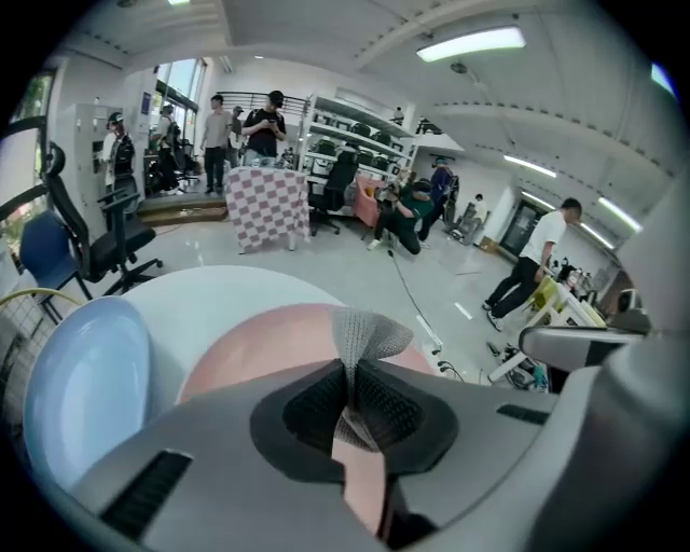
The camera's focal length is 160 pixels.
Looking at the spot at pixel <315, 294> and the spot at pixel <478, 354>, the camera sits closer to the spot at pixel <315, 294>.
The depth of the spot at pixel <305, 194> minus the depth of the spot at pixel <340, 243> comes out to -0.72 m.
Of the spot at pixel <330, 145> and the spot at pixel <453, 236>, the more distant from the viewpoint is the spot at pixel <453, 236>.
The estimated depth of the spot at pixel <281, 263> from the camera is 1.44 m.
